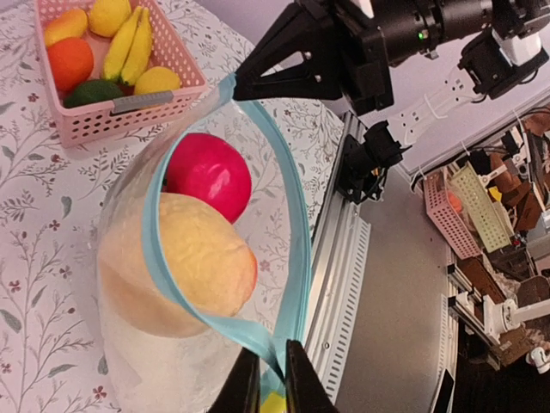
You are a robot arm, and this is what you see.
the red-pink fruit at (201, 158) sideways correction = 0.055 meters left
end-effector offset to the pink slatted basket at (90, 122) = 0.214 meters left / 0.047 meters up / 0.239 meters forward
the red-pink fruit at (201, 158) depth from viewpoint = 0.219 meters
